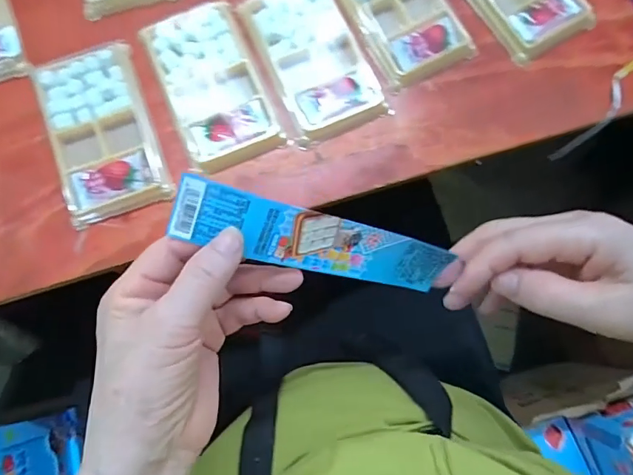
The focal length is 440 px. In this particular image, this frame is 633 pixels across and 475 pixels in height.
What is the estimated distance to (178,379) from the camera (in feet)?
0.68

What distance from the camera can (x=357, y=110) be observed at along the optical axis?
1.157ft

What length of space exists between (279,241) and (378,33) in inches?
8.72

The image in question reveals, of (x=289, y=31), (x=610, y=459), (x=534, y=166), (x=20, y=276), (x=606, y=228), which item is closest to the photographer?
(x=606, y=228)

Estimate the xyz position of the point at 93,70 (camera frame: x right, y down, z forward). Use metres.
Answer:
(-0.178, -0.133, 0.348)

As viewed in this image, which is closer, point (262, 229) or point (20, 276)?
point (262, 229)

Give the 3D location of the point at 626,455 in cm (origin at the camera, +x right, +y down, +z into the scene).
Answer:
(39.7, 27.9, 57.5)

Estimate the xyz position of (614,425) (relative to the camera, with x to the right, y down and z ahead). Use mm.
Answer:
(403, 253, 607)

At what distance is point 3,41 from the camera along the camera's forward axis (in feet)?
1.13

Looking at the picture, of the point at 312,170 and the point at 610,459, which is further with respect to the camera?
the point at 610,459

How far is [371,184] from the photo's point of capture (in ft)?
1.16

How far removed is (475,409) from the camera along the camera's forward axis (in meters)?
0.35

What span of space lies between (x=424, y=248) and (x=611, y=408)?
21.93 inches

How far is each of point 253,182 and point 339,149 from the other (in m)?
0.07

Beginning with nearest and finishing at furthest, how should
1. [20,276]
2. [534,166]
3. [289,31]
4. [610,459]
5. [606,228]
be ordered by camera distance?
[606,228] < [20,276] < [289,31] < [610,459] < [534,166]

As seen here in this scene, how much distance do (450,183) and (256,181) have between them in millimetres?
736

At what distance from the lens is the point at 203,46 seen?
358 millimetres

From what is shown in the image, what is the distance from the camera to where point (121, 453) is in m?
0.20

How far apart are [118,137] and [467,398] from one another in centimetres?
34.4

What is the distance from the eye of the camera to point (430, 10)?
37.1 cm

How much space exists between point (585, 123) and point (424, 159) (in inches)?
5.06

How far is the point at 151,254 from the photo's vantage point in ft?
0.77

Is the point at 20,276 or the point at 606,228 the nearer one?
the point at 606,228
